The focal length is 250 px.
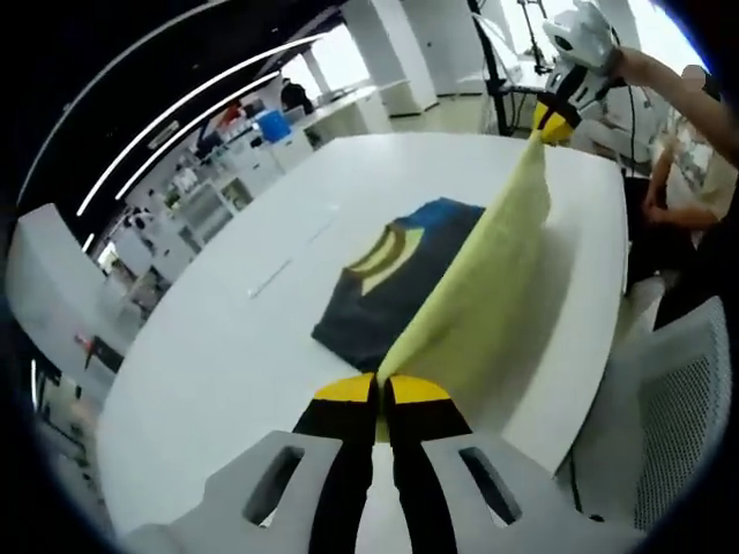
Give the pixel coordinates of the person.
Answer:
(681, 150)

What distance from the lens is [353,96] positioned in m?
2.79

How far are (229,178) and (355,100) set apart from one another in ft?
5.54

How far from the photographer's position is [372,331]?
31.1cm

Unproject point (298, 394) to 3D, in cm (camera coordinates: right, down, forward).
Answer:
(-11.1, 16.8, 29.1)

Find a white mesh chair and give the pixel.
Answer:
(681,404)

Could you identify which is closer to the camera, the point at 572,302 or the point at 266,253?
the point at 572,302

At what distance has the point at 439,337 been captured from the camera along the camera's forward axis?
0.412 feet

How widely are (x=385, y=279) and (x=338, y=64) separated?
229.96 inches

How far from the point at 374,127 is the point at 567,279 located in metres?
3.09

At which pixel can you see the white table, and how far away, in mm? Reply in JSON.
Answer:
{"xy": [208, 346], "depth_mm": 423}

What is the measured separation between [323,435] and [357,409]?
1.9cm

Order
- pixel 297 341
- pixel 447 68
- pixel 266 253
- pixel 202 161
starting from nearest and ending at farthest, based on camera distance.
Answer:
pixel 297 341
pixel 266 253
pixel 447 68
pixel 202 161

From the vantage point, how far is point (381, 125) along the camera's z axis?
2.79 metres

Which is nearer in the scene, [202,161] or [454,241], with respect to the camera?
[454,241]

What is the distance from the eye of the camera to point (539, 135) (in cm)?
21.1

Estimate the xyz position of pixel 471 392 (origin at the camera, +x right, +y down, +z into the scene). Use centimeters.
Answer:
(9.7, 12.9, 22.4)

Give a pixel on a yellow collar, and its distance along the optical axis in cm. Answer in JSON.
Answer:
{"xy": [387, 248], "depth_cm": 40.8}

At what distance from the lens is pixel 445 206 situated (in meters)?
0.43

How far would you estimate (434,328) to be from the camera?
123mm

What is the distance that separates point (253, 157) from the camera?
193.0 cm
